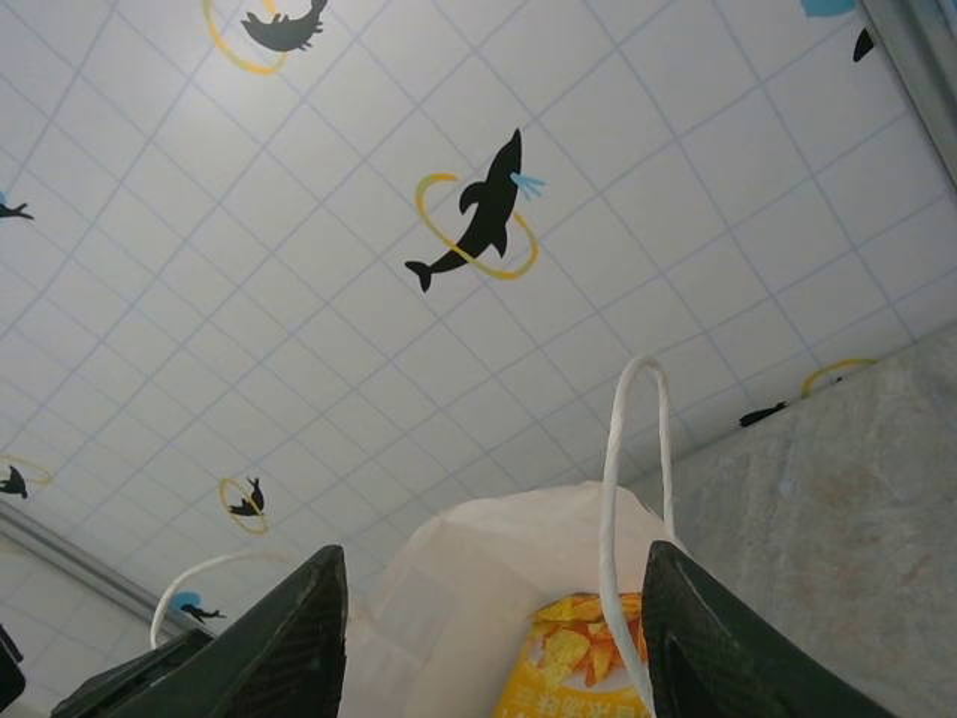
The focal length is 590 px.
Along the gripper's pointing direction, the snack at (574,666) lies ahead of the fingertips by 137 millimeters.
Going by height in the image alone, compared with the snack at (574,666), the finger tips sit higher.
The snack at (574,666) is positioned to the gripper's right.
